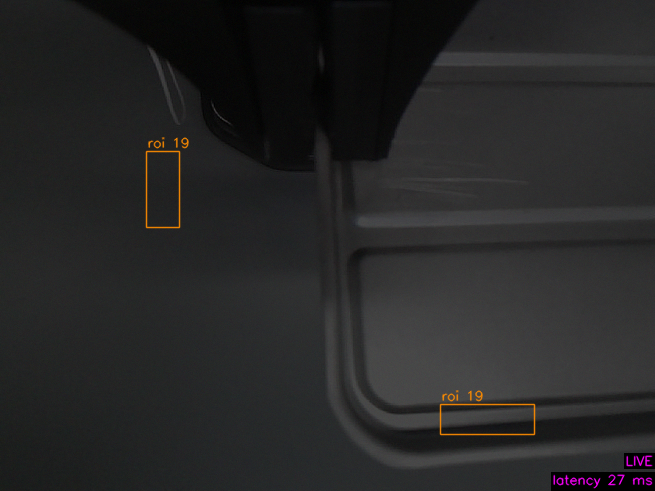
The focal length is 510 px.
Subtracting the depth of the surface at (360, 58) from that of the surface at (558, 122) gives 3.5 inches.
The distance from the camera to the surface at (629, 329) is 5.5 inches.
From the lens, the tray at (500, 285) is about 5.8 inches away.
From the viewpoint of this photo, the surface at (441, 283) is 5.4 inches away.
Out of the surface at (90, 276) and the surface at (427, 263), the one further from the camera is the surface at (90, 276).
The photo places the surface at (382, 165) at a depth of 5.5 inches.
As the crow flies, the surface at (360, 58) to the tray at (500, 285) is 3.6 inches.
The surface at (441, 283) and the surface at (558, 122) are 2.9 inches apart.
